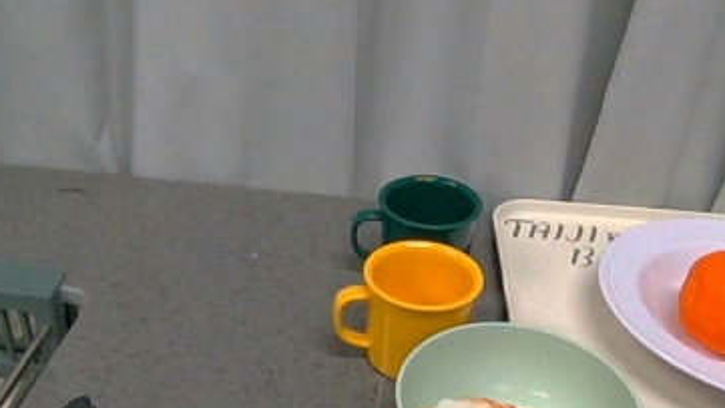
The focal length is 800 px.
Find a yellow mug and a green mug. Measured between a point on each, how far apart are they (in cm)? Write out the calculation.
Yellow mug: at (422, 288), depth: about 53.1 cm
Green mug: at (422, 208), depth: about 61.5 cm
Difference in the image plane: about 6.1 cm
Depth difference = 61.5 - 53.1 = 8.4 cm
Distance = sqrt(difference in the image plane^2 + depth difference^2) = sqrt(6.1^2 + 8.4^2) = 10.4 cm
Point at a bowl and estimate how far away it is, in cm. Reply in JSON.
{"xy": [543, 370], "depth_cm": 47.9}
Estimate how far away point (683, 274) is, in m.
0.629
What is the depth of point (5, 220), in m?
0.677
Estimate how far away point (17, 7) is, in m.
0.660
